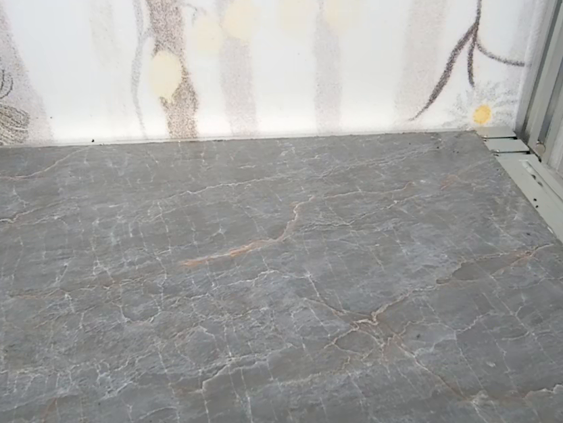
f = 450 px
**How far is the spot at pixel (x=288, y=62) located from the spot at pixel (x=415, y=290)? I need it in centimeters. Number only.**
25.7

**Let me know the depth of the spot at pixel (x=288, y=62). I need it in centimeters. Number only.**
45.3

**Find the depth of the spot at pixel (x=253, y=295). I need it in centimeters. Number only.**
29.5

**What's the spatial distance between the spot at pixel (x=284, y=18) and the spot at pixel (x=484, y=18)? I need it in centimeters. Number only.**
18.7

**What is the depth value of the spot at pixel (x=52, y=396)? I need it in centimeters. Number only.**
23.8

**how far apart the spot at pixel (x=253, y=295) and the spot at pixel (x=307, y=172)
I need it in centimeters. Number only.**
14.6

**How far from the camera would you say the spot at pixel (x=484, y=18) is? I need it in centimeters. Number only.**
43.2

